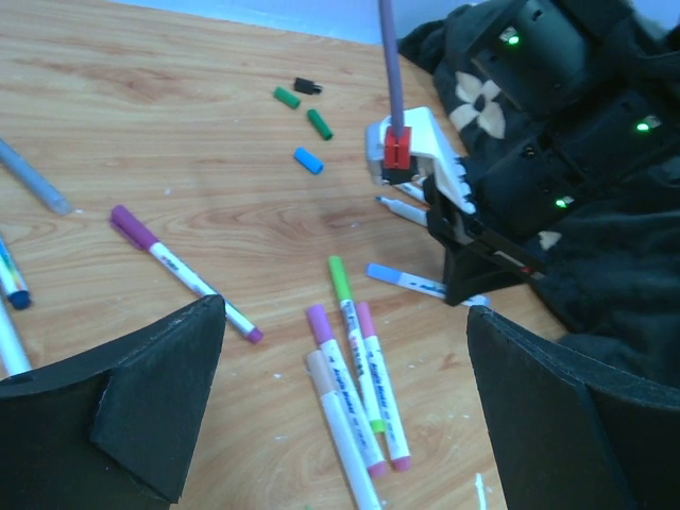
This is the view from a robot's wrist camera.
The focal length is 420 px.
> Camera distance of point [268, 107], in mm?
Approx. 454 mm
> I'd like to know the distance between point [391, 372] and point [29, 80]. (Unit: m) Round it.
Approx. 0.39 m
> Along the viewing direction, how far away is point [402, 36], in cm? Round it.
Approx. 71 cm
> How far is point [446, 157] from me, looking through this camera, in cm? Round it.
Approx. 27 cm
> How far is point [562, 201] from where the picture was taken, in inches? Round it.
Approx. 10 in
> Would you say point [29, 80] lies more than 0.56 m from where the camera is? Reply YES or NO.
NO
